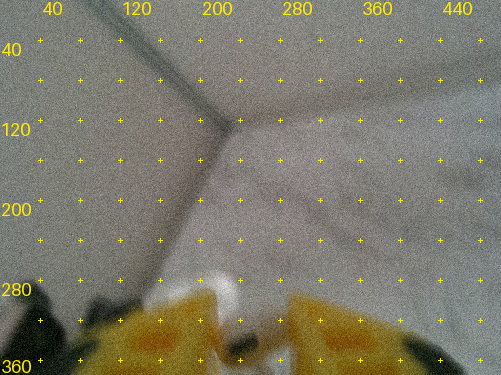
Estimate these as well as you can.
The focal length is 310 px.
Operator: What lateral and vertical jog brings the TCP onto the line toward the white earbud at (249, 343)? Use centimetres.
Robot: Left: 0.1 cm, down: 0.2 cm.
